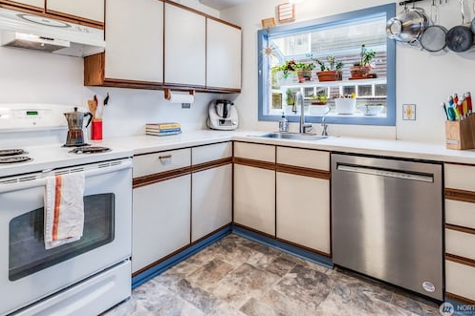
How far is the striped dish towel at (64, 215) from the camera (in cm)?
143.9
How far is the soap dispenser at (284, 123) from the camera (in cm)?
294.3
